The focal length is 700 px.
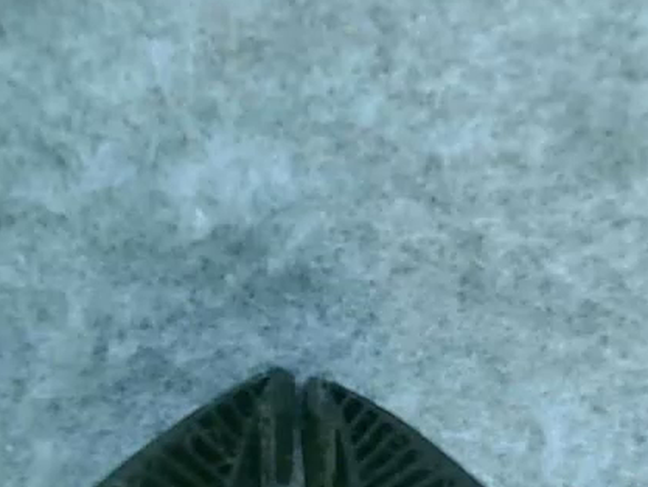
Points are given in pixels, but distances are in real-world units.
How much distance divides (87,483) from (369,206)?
0.216 ft

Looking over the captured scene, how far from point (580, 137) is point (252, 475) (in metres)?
0.072

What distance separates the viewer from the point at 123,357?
0.115 meters

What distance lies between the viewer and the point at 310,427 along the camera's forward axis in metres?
0.108

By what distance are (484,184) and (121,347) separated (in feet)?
0.212

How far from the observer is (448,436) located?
0.117 m

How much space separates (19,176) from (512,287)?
3.21 inches

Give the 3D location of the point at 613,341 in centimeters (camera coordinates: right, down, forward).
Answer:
(4.8, 1.6, 11.6)

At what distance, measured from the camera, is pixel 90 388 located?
0.381ft

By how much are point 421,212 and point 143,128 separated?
4.6cm

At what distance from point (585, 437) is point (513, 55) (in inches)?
2.54

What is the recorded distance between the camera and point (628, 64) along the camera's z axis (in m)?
0.110

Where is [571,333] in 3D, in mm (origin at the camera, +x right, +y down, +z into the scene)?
(41, 15, 116)

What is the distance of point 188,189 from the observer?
0.113 m

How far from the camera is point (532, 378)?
11.7cm

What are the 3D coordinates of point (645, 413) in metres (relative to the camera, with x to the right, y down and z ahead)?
(0.054, 0.029, 0.117)

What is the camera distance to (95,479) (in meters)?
0.117

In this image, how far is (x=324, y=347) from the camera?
11.6 cm
